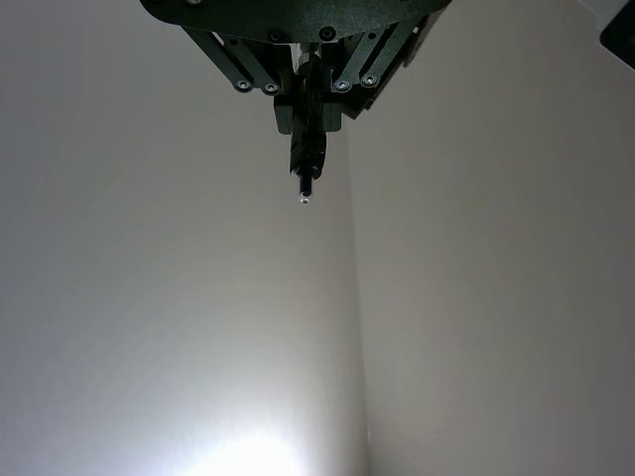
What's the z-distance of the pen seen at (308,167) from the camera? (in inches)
~5.1 in.
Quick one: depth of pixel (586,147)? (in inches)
~22.9 in.
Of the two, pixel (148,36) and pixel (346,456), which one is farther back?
Pixel (346,456).
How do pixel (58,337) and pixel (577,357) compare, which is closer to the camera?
Pixel (58,337).
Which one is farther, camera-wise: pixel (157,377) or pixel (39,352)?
Pixel (157,377).
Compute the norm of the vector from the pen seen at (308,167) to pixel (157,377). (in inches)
~21.7 in.
